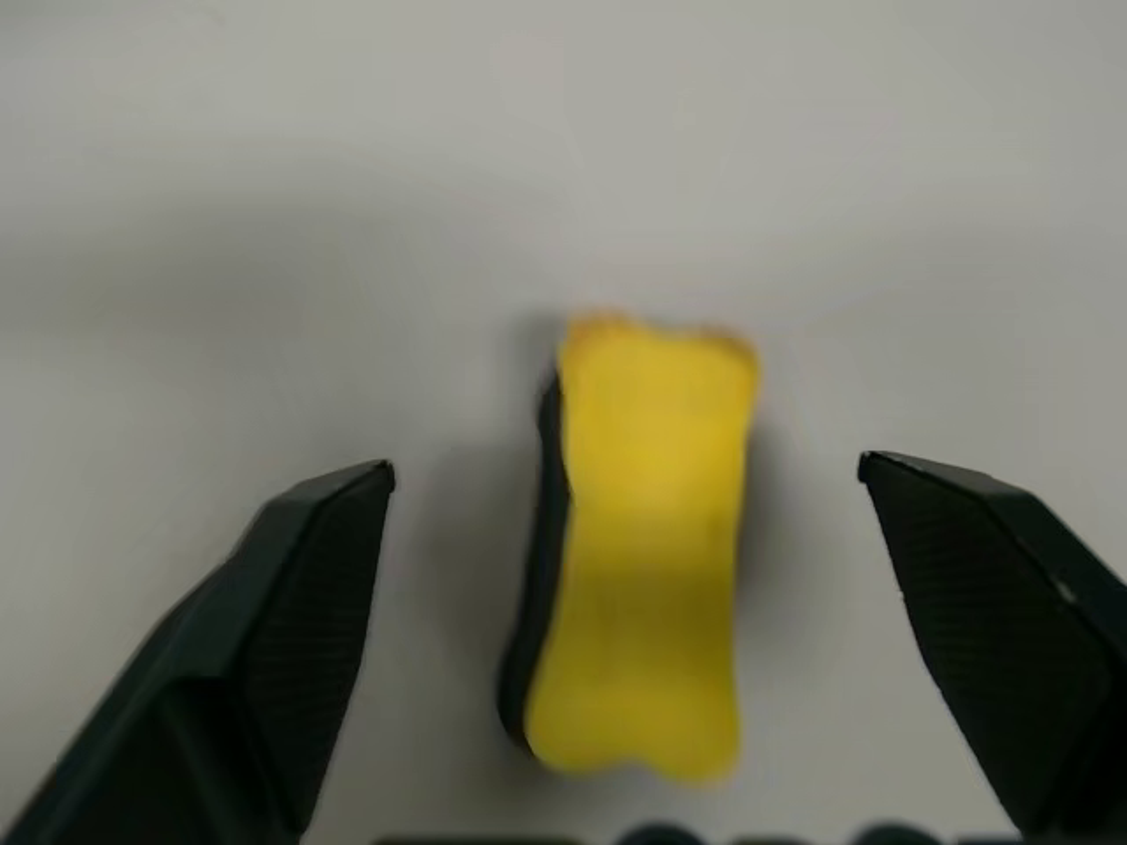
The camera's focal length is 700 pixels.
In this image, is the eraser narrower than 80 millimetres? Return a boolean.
True

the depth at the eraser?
119 millimetres.

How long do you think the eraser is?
77 millimetres.

